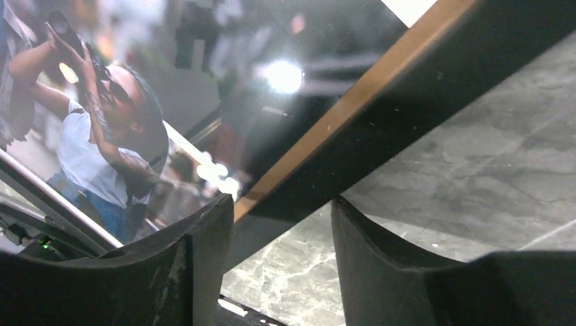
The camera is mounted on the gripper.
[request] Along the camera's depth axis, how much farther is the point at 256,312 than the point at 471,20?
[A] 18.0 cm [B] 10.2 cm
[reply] A
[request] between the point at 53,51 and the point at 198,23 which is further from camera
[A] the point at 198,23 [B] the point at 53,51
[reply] B
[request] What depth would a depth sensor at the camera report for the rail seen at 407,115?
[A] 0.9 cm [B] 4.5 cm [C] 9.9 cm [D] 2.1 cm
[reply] C
